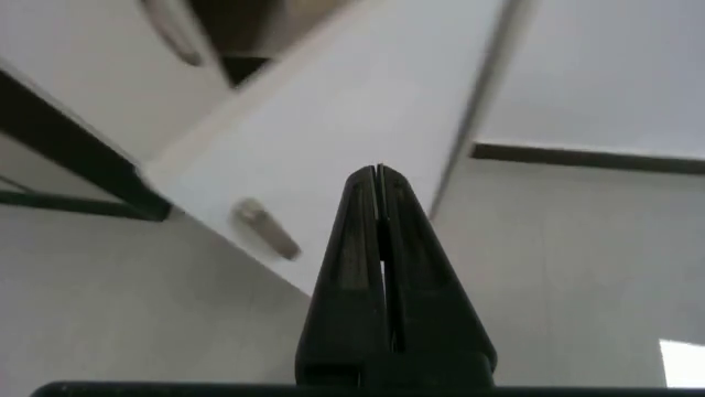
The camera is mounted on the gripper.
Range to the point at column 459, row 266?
833 mm
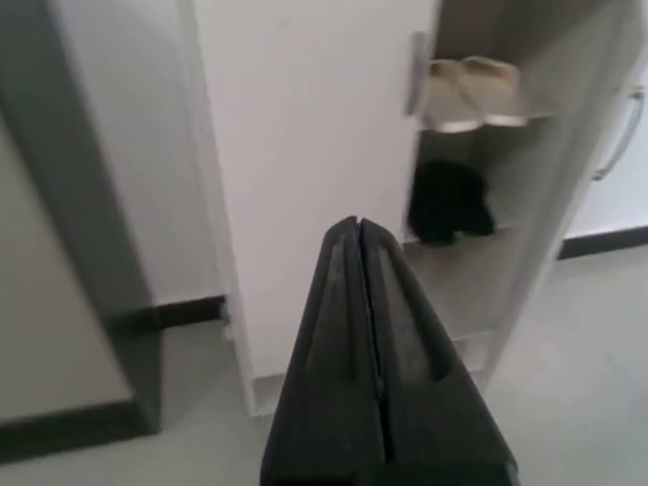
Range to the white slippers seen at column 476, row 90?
656 mm
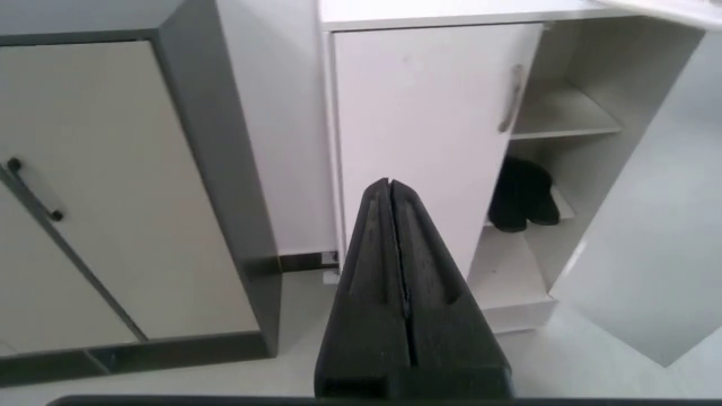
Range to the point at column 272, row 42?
619 mm
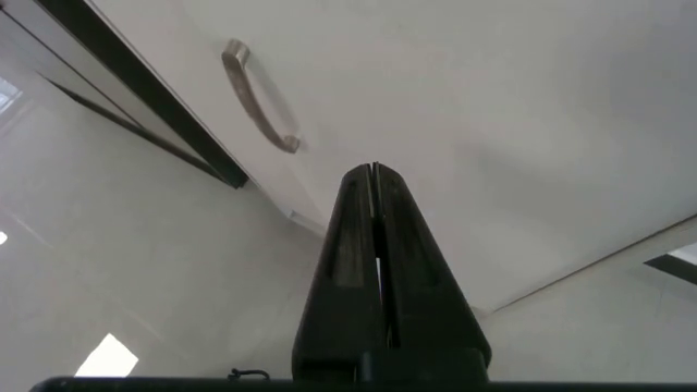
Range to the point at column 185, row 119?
790 mm
